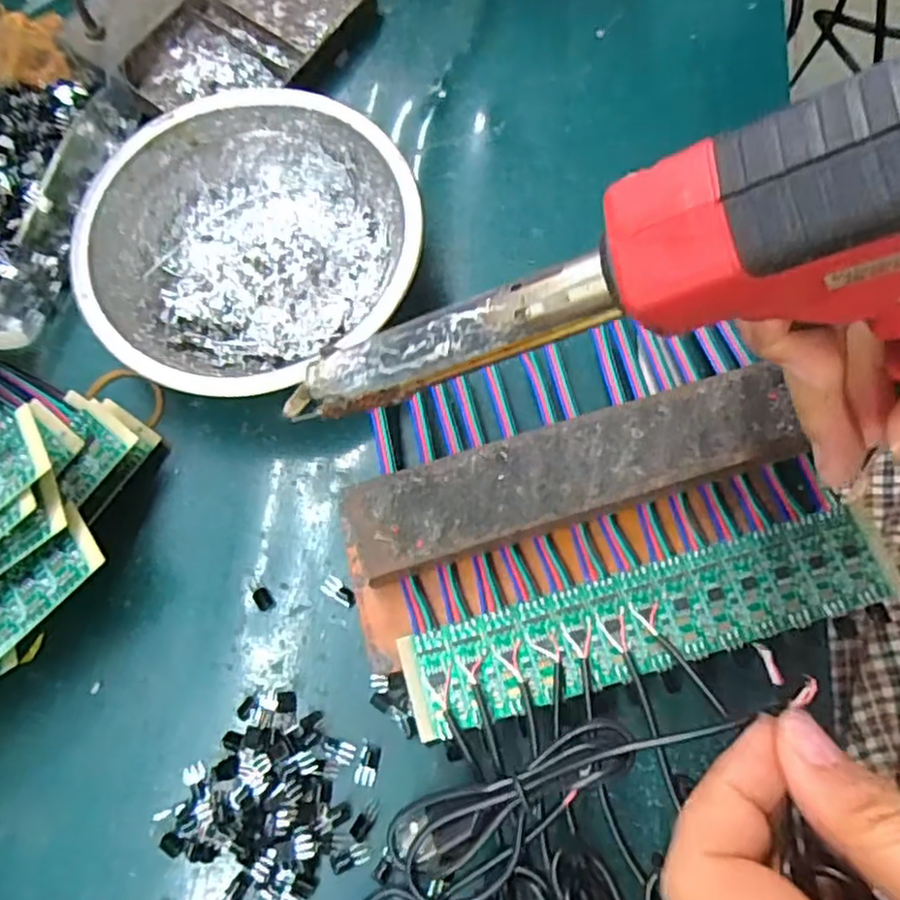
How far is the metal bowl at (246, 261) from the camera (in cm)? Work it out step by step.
Edges: (71, 244), (423, 244)
Real span ≈ 14.0 cm
Apparent span = 423 − 71 = 352 px
Focal length ≈ 690 px
Depth = focal length × real span ÷ apparent span = 690 × 14.0 ÷ 352 = 27.4 cm
